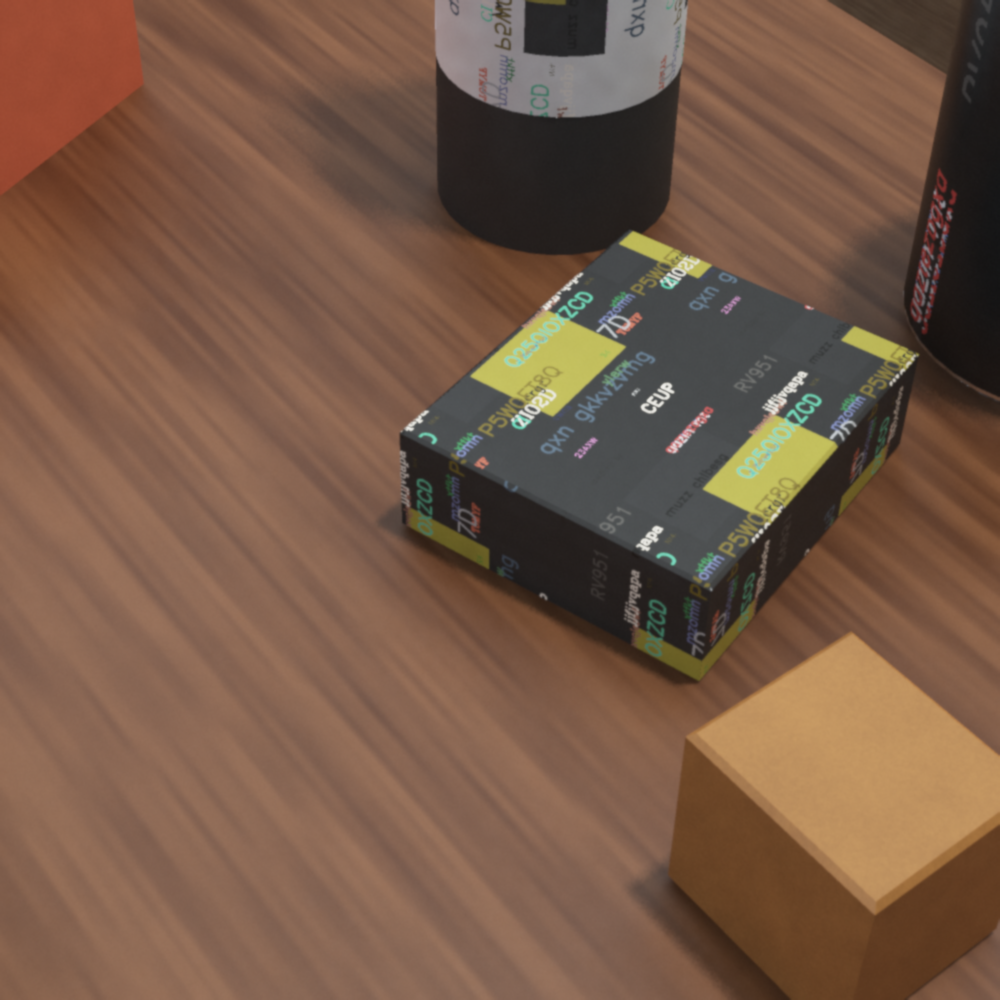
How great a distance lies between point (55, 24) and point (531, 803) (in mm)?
247

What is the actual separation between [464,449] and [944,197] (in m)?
0.124

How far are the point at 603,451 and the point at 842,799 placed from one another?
103 millimetres

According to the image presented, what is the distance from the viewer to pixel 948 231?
0.429 meters

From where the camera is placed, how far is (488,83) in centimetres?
45.4

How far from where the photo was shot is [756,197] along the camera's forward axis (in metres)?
0.501

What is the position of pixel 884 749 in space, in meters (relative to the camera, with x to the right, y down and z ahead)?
(0.063, 0.041, 0.321)

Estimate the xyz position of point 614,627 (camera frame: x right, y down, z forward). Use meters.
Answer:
(0.023, 0.025, 0.391)

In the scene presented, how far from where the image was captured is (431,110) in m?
0.527

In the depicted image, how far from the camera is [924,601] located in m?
0.401

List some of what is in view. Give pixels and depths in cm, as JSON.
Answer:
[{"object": "box", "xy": [657, 447], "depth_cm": 39.3}]

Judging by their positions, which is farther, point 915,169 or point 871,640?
point 915,169

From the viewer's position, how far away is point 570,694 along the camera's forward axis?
38.2 centimetres

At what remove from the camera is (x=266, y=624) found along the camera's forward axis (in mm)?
394

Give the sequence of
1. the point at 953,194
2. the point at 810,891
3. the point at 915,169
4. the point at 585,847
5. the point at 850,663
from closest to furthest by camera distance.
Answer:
the point at 810,891
the point at 850,663
the point at 585,847
the point at 953,194
the point at 915,169

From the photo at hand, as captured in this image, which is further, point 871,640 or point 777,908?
point 871,640

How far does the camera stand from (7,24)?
475 millimetres

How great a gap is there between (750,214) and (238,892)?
0.232 meters
